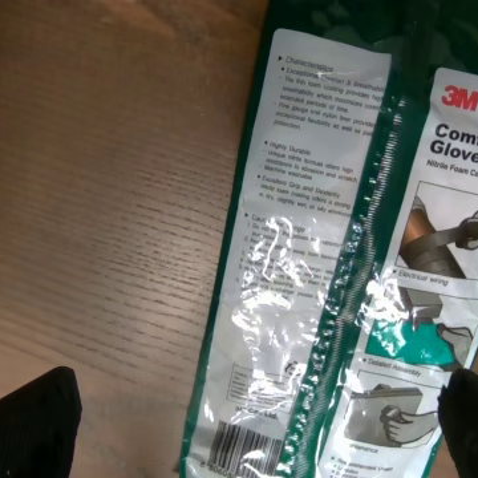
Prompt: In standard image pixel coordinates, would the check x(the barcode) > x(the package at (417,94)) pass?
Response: no

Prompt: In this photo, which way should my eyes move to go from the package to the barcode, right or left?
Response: left

